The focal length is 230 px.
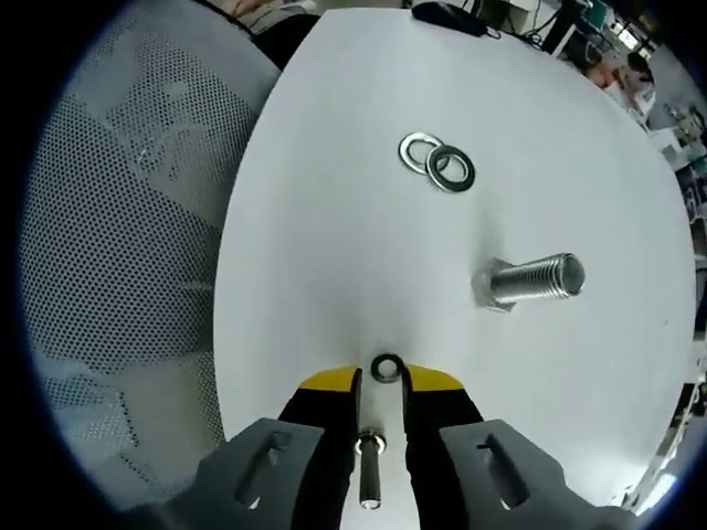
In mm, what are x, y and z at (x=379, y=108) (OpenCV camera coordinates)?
(10, -128, 160)

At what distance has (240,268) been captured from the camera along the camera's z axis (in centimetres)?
14.1

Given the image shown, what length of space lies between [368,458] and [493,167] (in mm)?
211

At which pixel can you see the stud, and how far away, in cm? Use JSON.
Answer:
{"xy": [530, 281], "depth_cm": 8.8}

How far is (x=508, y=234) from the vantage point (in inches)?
5.62

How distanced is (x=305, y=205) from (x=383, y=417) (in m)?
0.15

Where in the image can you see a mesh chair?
(122, 221)

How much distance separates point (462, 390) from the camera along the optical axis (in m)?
0.08

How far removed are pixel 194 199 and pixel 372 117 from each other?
15.7 centimetres

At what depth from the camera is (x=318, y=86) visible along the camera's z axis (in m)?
0.17

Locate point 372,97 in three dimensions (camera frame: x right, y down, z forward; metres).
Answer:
(0.004, -0.144, 0.162)

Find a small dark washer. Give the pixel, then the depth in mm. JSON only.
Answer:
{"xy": [387, 368], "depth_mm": 130}

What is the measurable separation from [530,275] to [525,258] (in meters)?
0.07

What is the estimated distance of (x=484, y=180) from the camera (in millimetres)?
149

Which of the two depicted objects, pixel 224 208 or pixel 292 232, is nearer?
pixel 292 232

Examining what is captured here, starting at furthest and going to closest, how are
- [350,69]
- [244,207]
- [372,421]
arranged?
[350,69], [244,207], [372,421]

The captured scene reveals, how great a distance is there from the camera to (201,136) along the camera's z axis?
0.445ft

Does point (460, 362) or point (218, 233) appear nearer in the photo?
point (460, 362)

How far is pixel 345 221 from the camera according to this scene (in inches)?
5.69

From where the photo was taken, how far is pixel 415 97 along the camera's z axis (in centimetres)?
16.2
